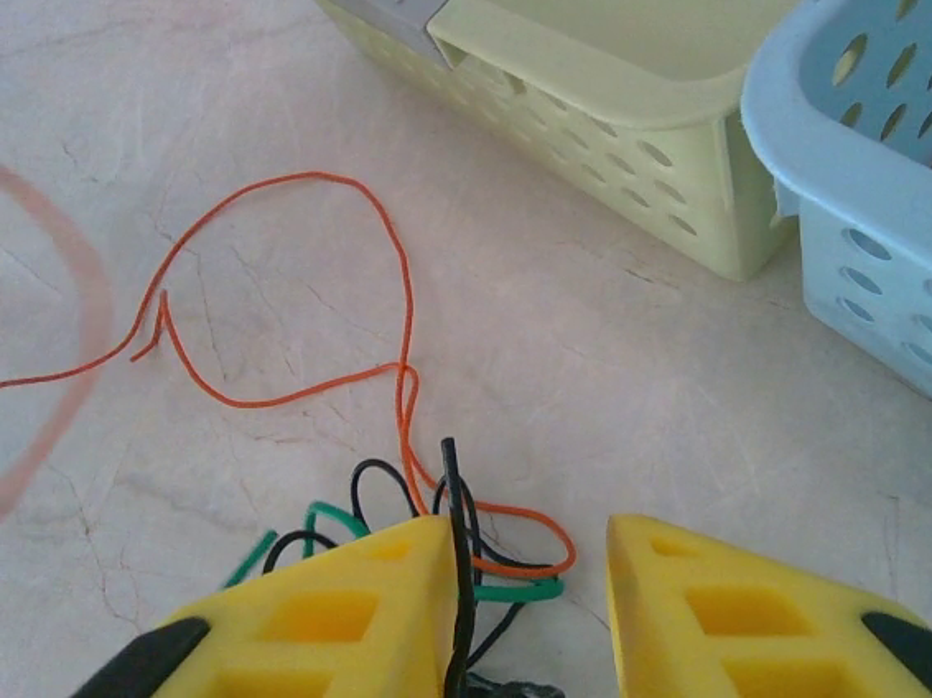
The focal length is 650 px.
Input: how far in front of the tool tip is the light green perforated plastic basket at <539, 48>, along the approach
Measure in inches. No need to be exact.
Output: 2 inches.
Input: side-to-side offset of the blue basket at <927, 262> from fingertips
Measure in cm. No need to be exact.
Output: 5 centimetres to the right, more or less.
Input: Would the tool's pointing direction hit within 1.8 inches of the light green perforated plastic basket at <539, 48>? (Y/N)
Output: N
